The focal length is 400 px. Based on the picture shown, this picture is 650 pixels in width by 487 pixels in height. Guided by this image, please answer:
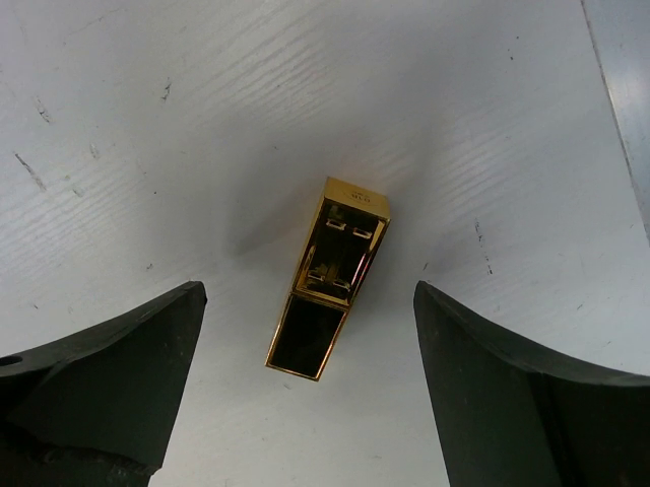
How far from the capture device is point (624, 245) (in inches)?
5.85

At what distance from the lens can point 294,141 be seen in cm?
13.8

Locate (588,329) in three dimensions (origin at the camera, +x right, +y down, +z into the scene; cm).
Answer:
(11.1, 3.4, 16.6)

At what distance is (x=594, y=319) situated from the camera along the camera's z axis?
163 mm

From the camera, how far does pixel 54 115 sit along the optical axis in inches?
5.45

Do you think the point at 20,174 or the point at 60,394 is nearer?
the point at 60,394

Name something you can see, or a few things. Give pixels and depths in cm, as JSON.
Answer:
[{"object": "gold-and-black tube", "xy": [330, 274], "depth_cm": 13.8}]

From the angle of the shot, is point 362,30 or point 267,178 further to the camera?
point 267,178

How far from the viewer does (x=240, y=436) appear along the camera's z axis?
20.7 cm

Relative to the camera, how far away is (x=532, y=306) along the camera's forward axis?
162 mm

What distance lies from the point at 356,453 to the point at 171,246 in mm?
143

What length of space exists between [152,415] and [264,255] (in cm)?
7.0

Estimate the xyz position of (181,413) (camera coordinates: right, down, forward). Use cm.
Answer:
(-7.4, 8.4, 20.2)

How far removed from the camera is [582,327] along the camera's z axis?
16.5 cm

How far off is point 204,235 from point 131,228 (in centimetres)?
2.9

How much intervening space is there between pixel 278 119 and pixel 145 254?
7.8cm

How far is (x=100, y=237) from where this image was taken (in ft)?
0.523

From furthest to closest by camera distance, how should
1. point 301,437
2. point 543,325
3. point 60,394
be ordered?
point 301,437 > point 543,325 > point 60,394
